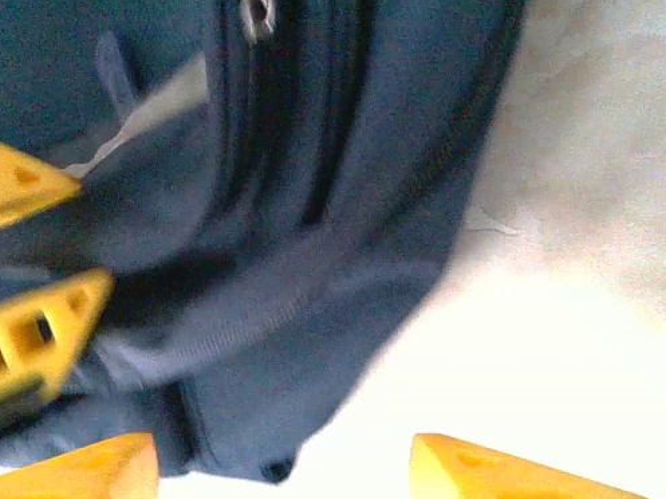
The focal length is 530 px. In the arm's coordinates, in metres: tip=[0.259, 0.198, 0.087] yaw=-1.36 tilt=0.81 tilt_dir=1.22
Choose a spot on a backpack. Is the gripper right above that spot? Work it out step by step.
Backpack: at (272, 220)
Going straight down, the gripper lands at: (461, 370)
Error right in the image ≈ -0.036 m
Error up in the image ≈ 0.043 m
Image right, in the arm's axes = (cos(yaw), sin(yaw)) = (cos(-1.36), sin(-1.36)) = (0.209, -0.978)
Image up, in the arm's axes = (-sin(yaw), cos(yaw)) = (0.978, 0.209)
Move = error right · image right + error up · image up = -0.036 · (0.209, -0.978) + 0.043 · (0.978, 0.209) = (0.035, 0.044) m
Goal = tip + move = (0.259, 0.198) + (0.035, 0.044) = (0.294, 0.242) m
Length of the move = √(0.035² + 0.044²) = 0.056 m
Lined up (within 0.02 m)? 0.056 ≥ 0.02, so no
